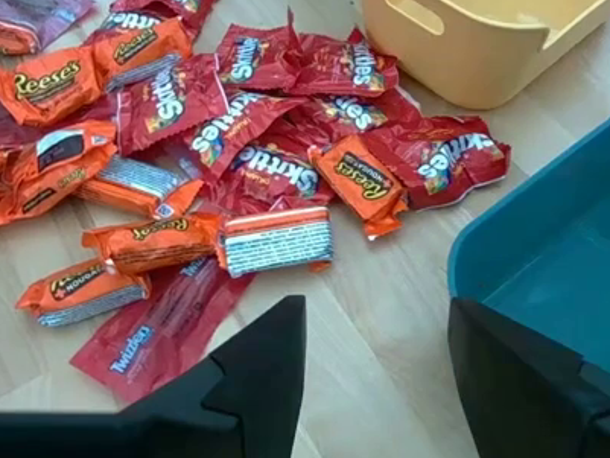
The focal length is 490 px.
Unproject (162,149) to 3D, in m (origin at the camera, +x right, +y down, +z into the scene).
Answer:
(-0.089, -0.049, 0.314)

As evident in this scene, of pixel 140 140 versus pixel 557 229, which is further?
pixel 140 140

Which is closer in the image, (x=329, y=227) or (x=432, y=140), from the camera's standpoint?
(x=329, y=227)

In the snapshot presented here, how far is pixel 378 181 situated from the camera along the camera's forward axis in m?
0.27

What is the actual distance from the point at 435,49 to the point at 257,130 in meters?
0.12

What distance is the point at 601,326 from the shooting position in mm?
241

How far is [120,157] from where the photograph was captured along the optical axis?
0.30 metres

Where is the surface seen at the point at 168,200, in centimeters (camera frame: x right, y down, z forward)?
(-7.8, -1.7, 28.8)

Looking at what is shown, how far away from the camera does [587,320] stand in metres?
0.24

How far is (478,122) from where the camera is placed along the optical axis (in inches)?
11.98

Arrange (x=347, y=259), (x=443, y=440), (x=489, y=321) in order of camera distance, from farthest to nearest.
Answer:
1. (x=347, y=259)
2. (x=443, y=440)
3. (x=489, y=321)

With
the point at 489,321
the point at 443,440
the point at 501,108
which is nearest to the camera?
the point at 489,321

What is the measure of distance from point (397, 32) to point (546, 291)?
7.06 inches

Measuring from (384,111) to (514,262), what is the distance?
12.5 cm

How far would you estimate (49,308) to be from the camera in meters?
0.25

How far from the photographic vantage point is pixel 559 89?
1.075 ft

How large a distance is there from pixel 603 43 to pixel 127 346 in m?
0.38

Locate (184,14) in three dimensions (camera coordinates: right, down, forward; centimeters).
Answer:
(-8.8, -15.7, 36.6)

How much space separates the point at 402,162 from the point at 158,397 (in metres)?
0.24

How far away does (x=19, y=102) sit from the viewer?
31.8 cm

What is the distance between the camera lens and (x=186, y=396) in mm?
63

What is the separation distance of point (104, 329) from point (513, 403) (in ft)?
0.74
